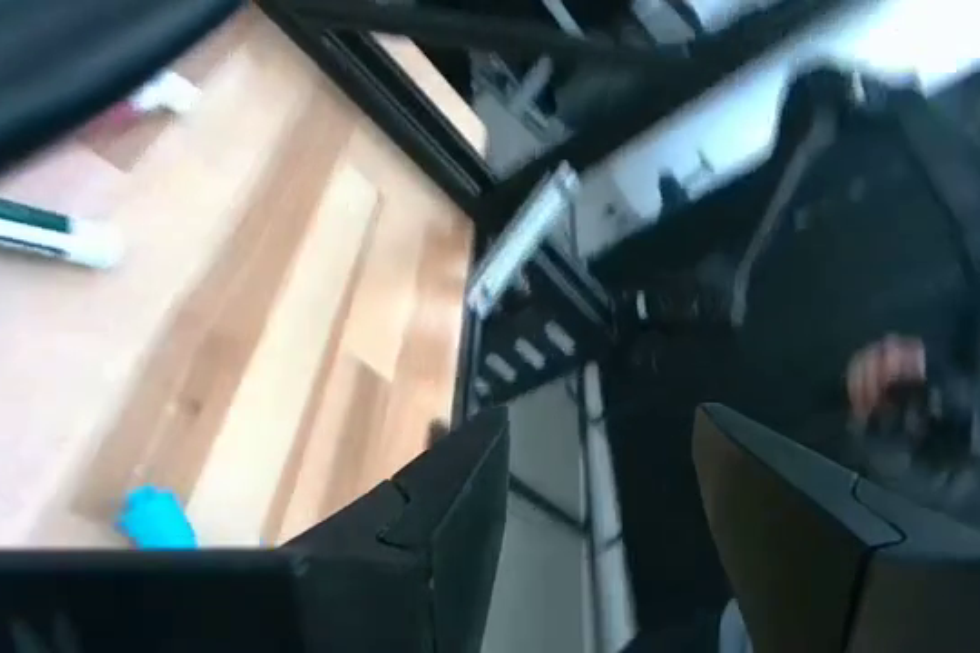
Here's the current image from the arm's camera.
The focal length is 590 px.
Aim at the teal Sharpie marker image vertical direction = Up
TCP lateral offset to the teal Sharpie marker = Left 210 millimetres
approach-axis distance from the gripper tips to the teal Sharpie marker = 118 millimetres
